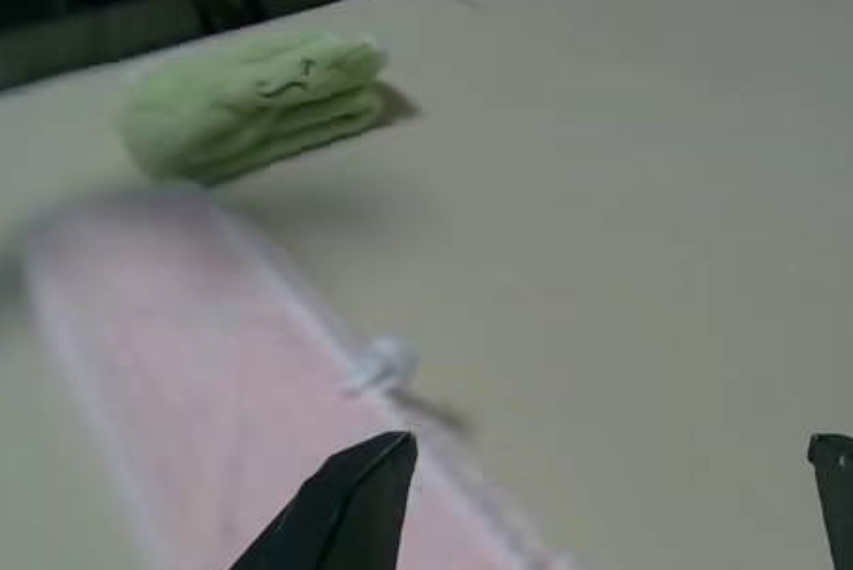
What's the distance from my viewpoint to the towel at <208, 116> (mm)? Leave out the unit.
483
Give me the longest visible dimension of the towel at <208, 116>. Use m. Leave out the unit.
0.175
